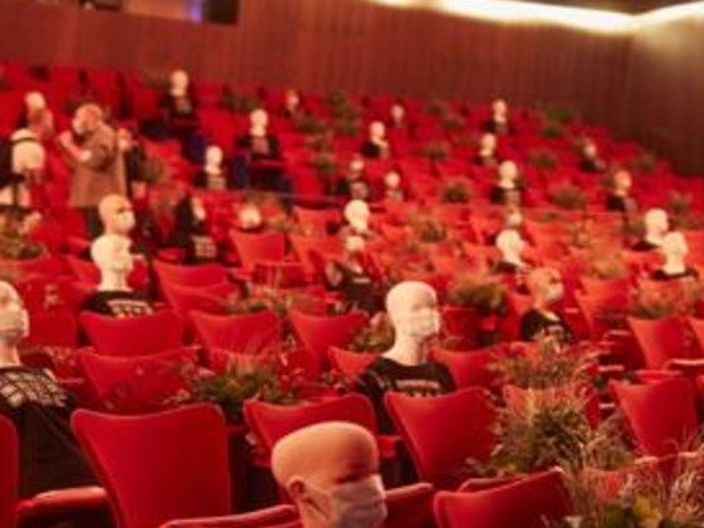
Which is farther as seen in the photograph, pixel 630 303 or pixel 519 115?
pixel 519 115

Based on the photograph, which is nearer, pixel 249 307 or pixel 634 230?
pixel 249 307

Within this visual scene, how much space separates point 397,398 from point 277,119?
34.0 feet

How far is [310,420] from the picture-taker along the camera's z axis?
3741 mm

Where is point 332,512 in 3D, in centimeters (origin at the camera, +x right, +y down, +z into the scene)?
(-3, 39, 237)

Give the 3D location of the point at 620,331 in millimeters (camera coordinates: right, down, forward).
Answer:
(1316, 332, 7260)

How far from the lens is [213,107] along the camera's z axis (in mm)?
14059

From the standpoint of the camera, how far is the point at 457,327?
706cm

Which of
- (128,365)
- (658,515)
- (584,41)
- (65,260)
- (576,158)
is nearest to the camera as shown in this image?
(658,515)

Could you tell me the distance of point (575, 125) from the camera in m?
16.8

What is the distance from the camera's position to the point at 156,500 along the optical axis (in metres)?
3.25

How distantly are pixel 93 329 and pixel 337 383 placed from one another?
91 cm

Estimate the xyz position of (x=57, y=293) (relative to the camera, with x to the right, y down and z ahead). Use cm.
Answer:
(-113, 12, 596)

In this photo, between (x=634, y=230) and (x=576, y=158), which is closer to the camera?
(x=634, y=230)

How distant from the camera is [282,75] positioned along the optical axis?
53.4 feet

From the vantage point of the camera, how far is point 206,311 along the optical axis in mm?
6480

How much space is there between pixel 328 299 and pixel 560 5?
1148 centimetres

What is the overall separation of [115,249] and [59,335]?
73 cm

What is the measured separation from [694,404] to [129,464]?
233 centimetres

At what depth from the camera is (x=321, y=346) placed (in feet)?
18.5

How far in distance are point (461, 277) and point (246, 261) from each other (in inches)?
56.3

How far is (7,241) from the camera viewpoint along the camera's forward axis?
22.6 ft

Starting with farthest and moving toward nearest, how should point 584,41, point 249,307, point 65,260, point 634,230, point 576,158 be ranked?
point 584,41 → point 576,158 → point 634,230 → point 65,260 → point 249,307
